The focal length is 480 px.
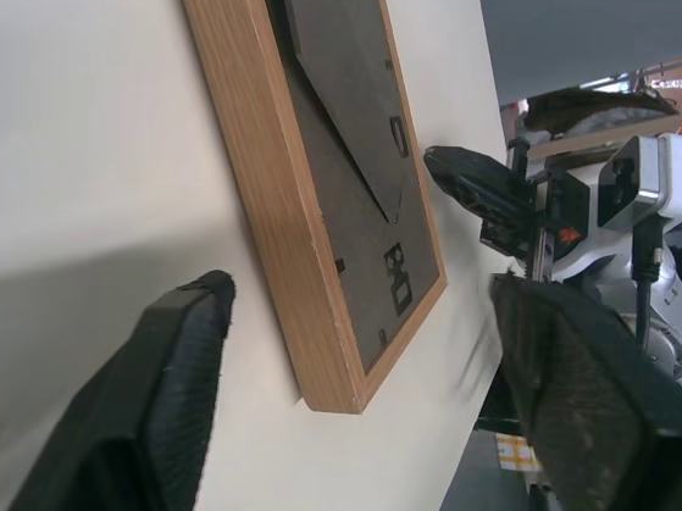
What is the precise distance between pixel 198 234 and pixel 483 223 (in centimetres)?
21.0

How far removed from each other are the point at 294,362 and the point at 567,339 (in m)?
0.091

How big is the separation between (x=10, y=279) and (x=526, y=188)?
0.838 ft

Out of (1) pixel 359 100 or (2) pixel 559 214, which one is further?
(2) pixel 559 214

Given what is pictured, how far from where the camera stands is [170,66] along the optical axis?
123 millimetres

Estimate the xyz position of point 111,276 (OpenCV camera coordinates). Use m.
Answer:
(-0.049, 0.004, 0.101)

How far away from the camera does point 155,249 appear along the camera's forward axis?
113 mm

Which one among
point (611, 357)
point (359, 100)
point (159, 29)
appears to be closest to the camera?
point (611, 357)

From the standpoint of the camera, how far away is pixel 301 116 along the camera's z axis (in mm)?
133

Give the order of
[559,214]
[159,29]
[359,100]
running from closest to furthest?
[159,29], [359,100], [559,214]

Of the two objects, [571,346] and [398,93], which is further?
[398,93]

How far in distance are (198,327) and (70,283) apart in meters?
0.034

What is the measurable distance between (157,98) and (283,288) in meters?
0.062

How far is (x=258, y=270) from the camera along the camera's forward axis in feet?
0.486

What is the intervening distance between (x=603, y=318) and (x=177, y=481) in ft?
0.224

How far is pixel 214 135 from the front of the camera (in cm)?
13.6

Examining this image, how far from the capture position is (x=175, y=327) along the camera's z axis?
72 millimetres

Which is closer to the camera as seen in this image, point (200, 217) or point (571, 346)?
point (571, 346)

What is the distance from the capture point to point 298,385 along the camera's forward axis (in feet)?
0.524

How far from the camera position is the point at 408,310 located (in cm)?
19.3

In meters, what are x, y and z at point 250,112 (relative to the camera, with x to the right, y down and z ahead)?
(-0.024, -0.038, 0.127)

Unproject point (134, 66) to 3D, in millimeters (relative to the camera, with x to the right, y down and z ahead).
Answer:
(-50, -46, 113)

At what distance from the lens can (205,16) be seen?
0.122m
